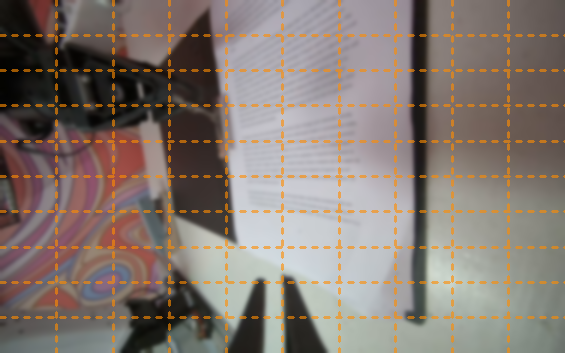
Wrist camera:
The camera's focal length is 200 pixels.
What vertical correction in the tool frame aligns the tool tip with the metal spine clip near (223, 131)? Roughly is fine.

up: 16 mm

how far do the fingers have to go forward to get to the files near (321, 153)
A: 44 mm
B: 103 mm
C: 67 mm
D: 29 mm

B

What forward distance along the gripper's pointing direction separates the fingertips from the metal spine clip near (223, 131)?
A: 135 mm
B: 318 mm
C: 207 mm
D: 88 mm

C

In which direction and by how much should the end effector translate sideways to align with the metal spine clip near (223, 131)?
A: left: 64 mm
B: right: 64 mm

A

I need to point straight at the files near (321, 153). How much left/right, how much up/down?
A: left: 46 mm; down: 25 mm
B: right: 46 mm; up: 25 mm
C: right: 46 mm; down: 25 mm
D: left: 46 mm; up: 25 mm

B

